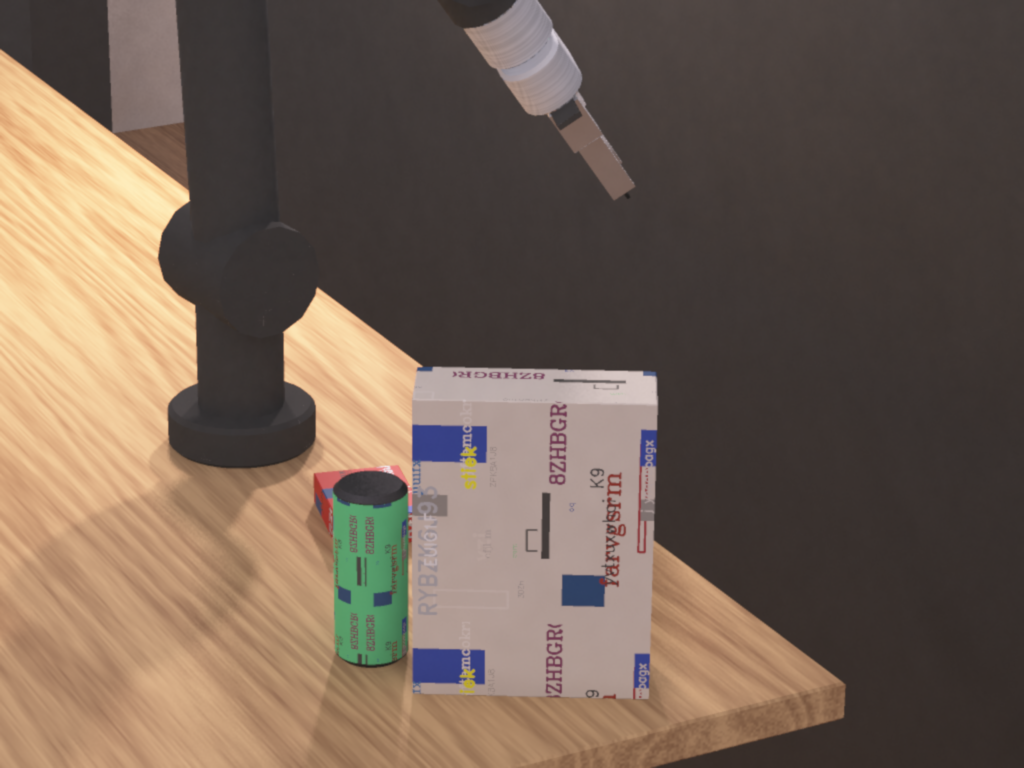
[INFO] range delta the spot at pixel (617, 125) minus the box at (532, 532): 0.95 metres
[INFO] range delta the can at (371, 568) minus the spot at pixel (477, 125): -1.18 metres
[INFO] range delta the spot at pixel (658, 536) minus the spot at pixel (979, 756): 0.45 metres
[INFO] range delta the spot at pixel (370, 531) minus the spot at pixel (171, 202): -0.98 metres
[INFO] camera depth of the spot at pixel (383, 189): 3.63 metres
